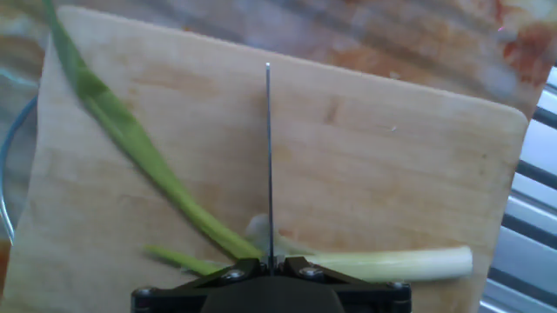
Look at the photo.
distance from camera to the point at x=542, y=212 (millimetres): 284
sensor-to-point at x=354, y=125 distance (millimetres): 273
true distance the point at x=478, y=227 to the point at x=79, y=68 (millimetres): 299
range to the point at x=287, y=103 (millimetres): 275
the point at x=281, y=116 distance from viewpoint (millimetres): 275
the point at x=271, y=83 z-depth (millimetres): 275
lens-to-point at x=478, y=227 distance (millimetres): 269
